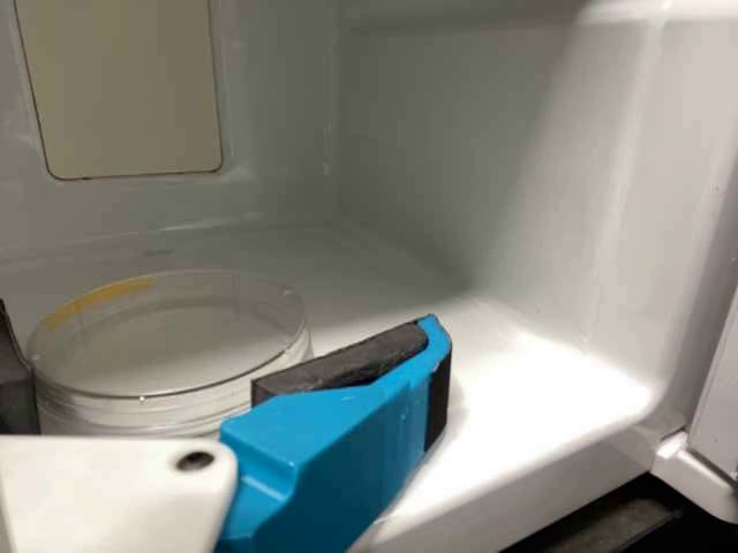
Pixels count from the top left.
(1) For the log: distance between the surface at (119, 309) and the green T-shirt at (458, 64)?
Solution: Green T-shirt not found
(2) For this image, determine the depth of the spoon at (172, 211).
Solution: Not in frame
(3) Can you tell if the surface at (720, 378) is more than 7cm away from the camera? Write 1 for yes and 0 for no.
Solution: 1
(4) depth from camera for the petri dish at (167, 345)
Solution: ~20.8cm
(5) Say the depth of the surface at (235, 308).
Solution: ~23.5cm
